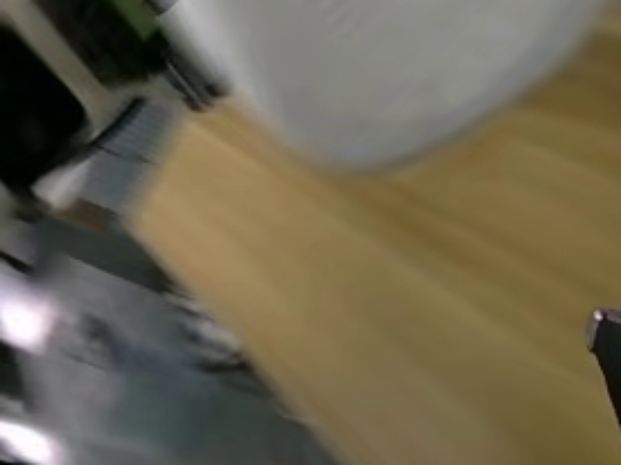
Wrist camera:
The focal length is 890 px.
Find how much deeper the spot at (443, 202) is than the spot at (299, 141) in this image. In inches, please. Estimated 14 in.
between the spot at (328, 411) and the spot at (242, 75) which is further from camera The spot at (328, 411) is farther.
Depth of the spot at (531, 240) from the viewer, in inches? It's 17 in away.
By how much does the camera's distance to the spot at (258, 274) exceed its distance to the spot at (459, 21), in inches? 19 in.
